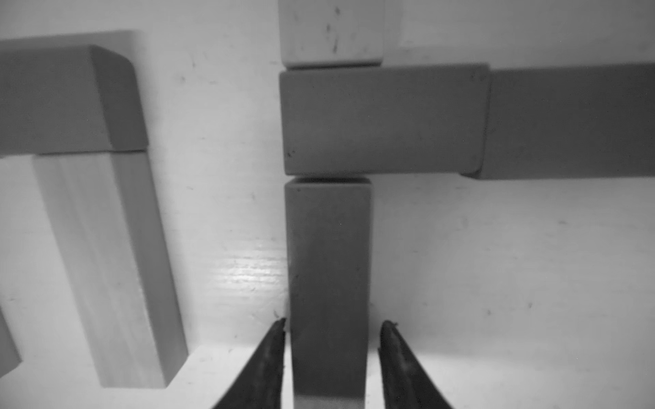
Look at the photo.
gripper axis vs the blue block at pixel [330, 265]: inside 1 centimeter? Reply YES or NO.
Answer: NO
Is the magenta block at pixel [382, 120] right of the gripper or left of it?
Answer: right
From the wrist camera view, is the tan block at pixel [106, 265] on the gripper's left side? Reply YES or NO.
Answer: YES
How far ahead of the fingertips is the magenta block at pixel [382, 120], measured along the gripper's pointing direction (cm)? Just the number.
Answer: 1.2
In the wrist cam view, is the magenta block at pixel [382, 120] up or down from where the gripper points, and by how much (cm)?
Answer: up by 7.8
